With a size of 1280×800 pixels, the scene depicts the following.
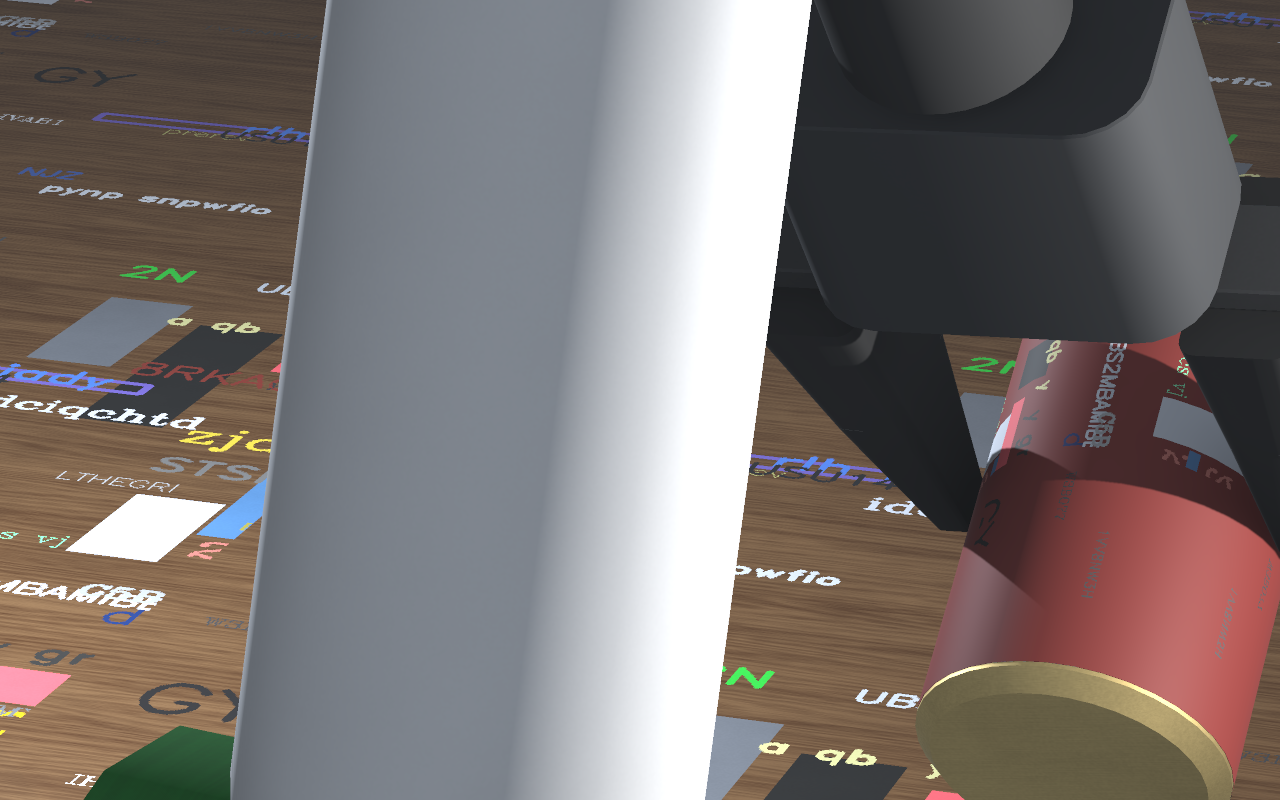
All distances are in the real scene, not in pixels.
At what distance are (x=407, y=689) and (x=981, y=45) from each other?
0.197 m

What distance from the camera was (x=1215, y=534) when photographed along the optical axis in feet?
3.742

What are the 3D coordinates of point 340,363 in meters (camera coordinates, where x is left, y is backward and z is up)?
(0.048, -0.898, 0.006)

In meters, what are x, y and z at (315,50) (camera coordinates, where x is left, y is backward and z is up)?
(0.135, -2.340, 0.146)

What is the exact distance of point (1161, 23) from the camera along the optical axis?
1039 mm

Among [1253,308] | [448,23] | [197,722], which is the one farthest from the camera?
[197,722]

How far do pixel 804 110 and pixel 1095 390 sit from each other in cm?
13.4

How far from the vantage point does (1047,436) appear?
45.49 inches

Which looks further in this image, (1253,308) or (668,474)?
(1253,308)

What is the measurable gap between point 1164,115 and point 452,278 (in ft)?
0.661

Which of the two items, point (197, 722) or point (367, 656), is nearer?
point (367, 656)

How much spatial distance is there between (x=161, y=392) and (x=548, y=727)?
1.023 metres

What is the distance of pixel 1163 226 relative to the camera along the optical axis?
105.3cm

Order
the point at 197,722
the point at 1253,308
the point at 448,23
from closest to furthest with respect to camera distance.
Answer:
the point at 448,23 → the point at 1253,308 → the point at 197,722

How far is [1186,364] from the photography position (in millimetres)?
1157

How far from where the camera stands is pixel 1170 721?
1119 mm

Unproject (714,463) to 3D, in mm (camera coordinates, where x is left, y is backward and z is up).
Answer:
(-12, -906, -10)

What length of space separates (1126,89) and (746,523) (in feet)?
2.503

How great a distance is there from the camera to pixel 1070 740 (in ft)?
3.709

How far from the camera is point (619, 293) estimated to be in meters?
0.889

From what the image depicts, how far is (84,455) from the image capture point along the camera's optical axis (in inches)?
72.53

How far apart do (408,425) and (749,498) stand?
92.1 cm
